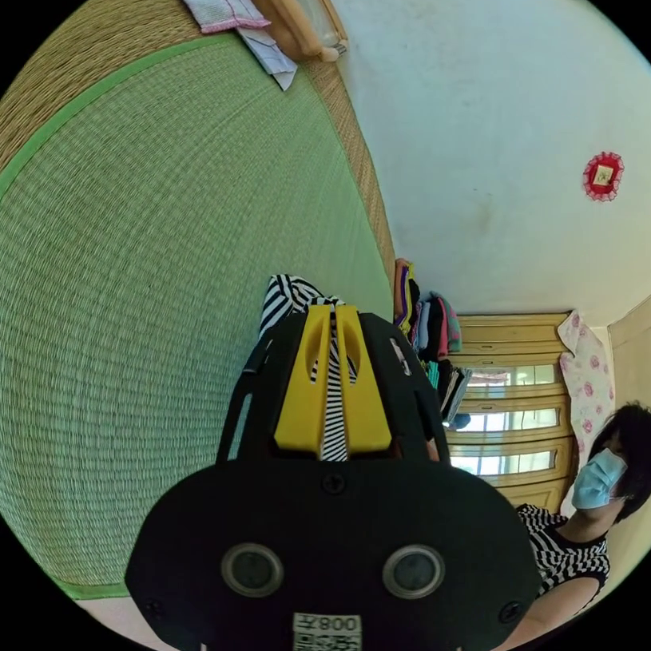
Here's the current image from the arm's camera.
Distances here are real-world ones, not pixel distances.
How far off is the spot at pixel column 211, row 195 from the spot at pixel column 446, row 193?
About 96.4 centimetres
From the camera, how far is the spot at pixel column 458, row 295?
About 154.2 centimetres
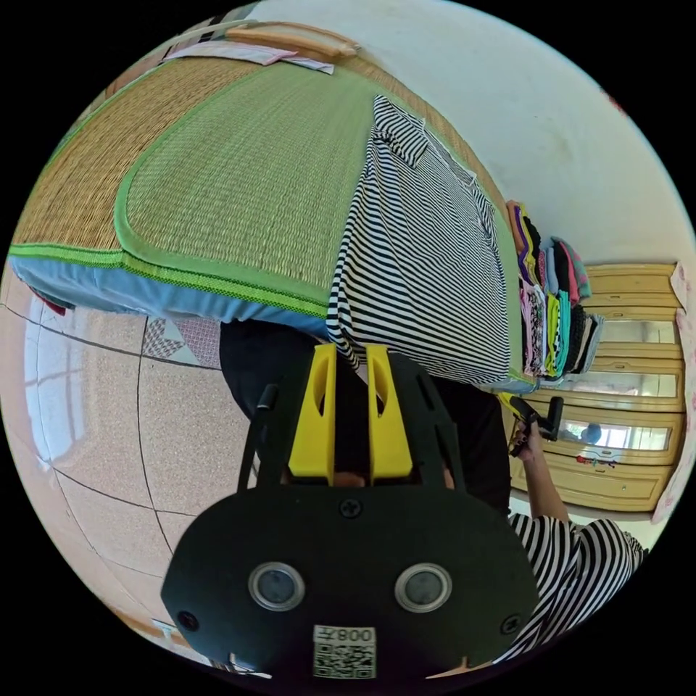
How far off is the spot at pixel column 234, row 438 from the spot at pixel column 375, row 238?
About 74.9 centimetres
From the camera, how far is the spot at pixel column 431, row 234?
About 30.8 centimetres
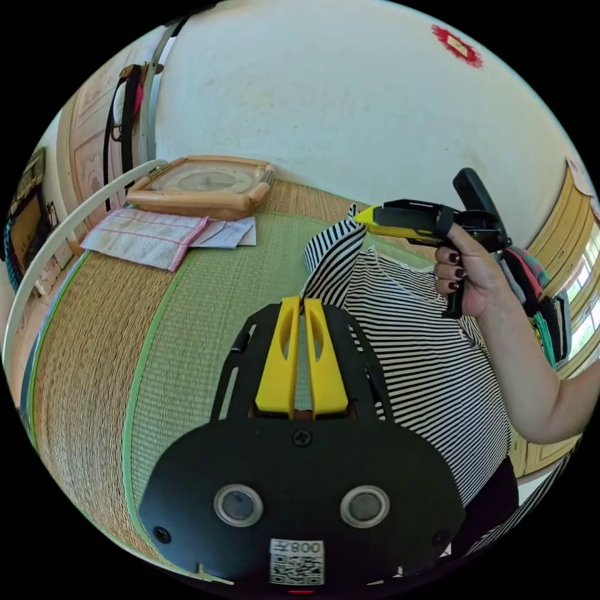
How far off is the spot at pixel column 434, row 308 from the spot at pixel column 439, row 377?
About 19.5 centimetres
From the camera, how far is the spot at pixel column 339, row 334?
About 9.3 centimetres
